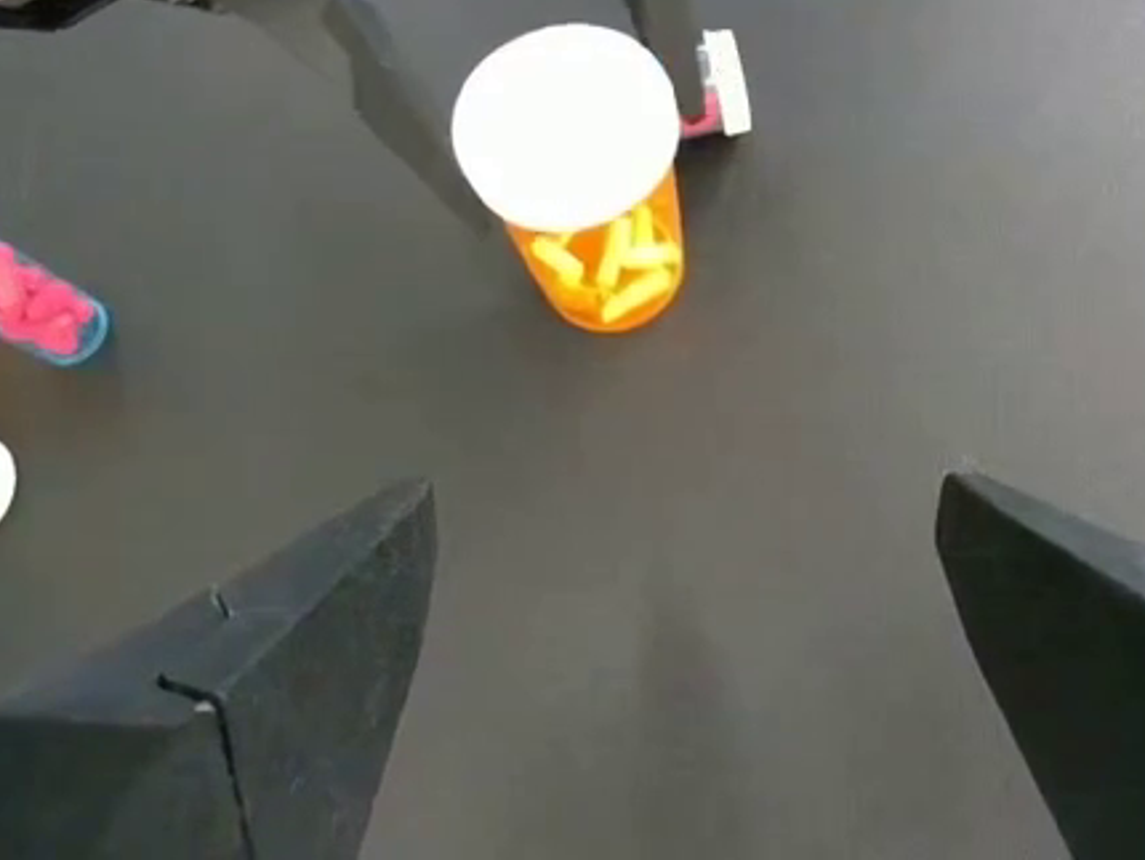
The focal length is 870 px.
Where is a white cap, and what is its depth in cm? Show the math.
Position in the image: (568, 123)
Edge pixels: (466, 177), (666, 77)
Size in the image = √((666 - 466)² + (177 - 77)²) = 224 px
Physical size ≈ 4.4 cm
Depth = focal length · physical size / size in the image = 870 · 4.4 / 224 = 17.1 cm
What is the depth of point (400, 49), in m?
0.275
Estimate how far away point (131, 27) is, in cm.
30.0
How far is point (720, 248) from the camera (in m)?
0.228
